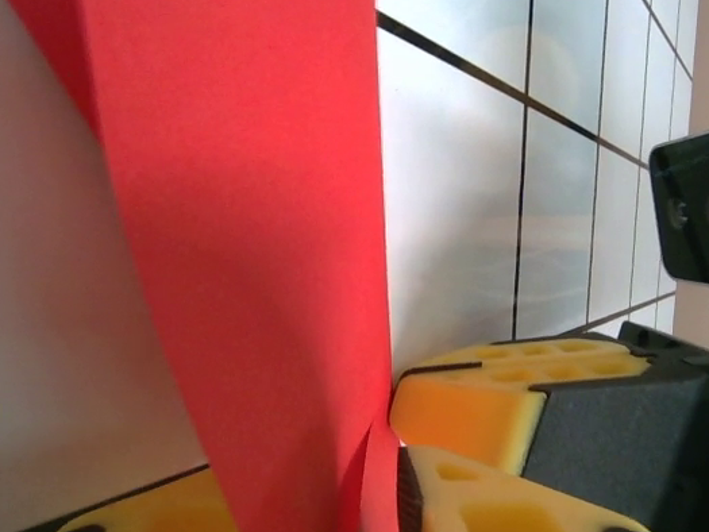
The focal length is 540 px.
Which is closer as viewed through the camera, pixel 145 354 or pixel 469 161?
pixel 145 354

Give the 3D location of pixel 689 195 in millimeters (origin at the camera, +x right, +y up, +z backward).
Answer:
(92, 19, -148)

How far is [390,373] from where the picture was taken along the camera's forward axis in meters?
0.14

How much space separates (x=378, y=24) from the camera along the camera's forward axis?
13.3 cm

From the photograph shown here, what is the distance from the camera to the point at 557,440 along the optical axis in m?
0.12

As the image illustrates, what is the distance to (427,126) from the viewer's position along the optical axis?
0.15 meters

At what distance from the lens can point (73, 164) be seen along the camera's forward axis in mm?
79

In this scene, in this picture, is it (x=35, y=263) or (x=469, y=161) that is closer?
(x=35, y=263)

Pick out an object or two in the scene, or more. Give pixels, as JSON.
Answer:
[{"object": "paper", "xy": [254, 218]}]

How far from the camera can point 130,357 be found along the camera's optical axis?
8.7cm

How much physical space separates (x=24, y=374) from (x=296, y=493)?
4.3cm

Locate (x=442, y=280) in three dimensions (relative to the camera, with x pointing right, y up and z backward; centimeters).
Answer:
(2.7, -0.4, -16.6)

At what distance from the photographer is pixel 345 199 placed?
111mm

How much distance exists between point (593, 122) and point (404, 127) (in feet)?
0.57

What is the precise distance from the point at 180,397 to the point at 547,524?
6.3cm

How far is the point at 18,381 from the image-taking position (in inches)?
2.93

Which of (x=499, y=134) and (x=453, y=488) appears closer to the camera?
(x=453, y=488)

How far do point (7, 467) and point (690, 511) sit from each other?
14.2 centimetres
